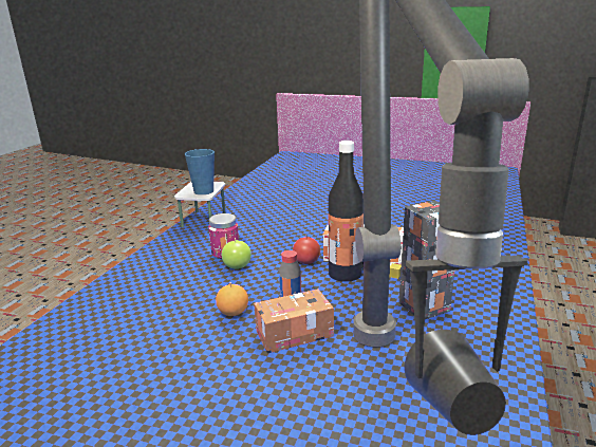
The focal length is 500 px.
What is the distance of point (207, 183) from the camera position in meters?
1.362

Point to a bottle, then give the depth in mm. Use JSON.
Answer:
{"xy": [290, 274], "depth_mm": 983}

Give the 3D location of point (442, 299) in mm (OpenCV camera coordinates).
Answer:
(277, 146, 957)

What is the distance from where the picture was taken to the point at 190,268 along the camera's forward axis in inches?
46.43

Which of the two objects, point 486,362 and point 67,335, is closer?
point 486,362

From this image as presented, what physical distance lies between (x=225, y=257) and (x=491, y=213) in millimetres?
759

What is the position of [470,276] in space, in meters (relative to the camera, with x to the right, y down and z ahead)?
(0.383, 0.117, 1.104)

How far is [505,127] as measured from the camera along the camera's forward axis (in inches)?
70.39

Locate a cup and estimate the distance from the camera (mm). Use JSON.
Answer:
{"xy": [457, 383], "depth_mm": 505}

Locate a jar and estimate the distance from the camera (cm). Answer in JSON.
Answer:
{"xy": [222, 231], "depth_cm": 118.7}

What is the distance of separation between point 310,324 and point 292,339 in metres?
0.041

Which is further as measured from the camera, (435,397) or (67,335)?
(67,335)

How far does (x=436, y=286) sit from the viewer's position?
0.938 m

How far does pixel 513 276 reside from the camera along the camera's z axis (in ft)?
1.710

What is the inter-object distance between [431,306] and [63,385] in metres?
0.656

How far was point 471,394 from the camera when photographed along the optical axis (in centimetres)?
49.7

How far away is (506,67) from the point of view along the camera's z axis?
0.456 m

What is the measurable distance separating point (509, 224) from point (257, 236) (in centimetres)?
68.6

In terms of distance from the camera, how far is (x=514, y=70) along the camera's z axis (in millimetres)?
455

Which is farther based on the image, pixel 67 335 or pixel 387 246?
pixel 67 335
